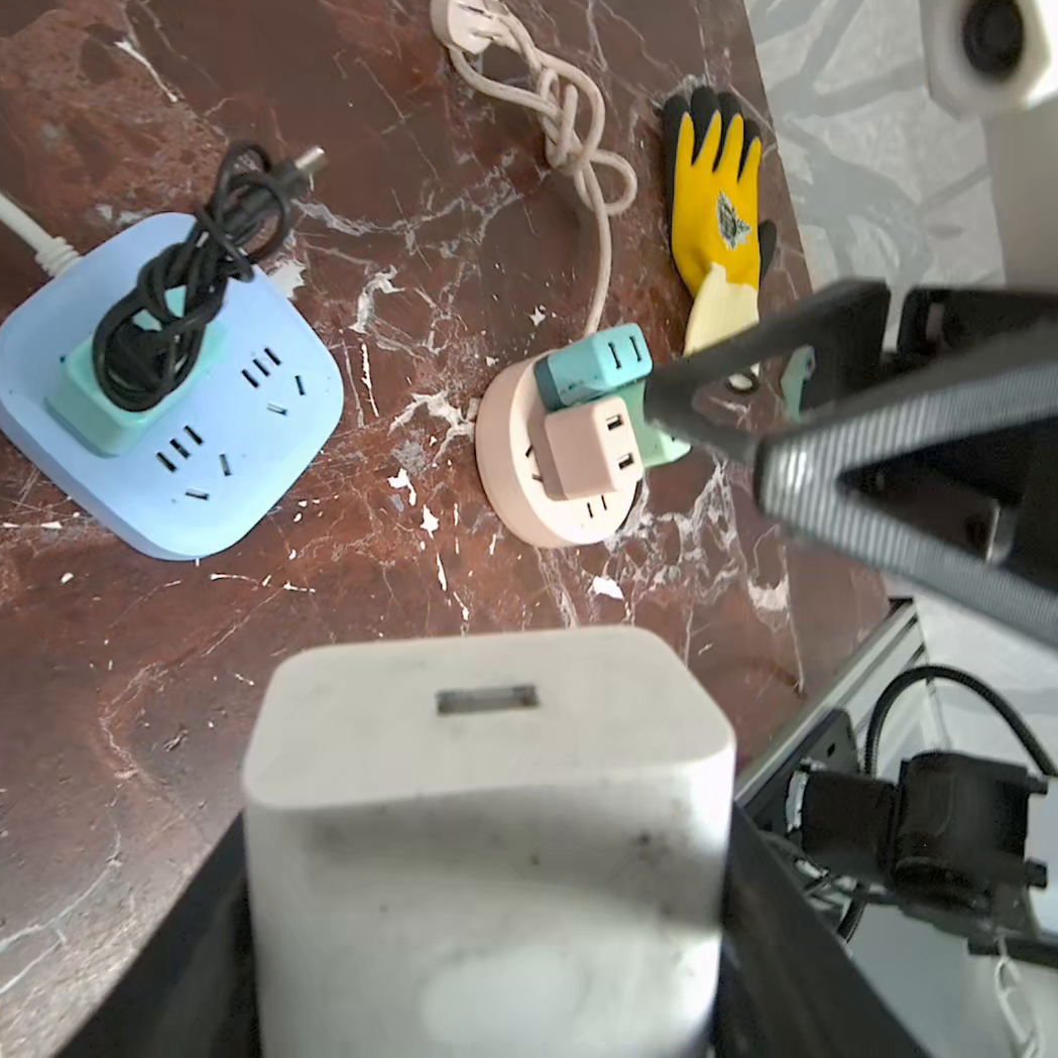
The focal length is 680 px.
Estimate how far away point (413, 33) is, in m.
0.377
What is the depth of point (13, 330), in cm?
20.7
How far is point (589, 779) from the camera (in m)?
0.069
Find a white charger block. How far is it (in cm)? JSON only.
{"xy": [491, 787], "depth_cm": 6.7}
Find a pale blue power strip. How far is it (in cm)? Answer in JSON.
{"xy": [189, 488], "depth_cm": 23.2}
